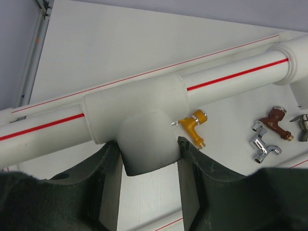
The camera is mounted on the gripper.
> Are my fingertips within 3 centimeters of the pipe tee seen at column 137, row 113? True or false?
false
